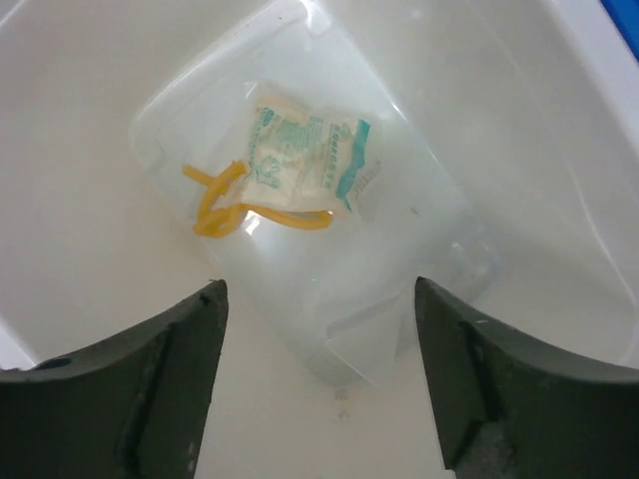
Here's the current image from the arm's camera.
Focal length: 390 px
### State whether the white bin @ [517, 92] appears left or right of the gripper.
right

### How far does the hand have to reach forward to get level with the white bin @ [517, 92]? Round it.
7 cm

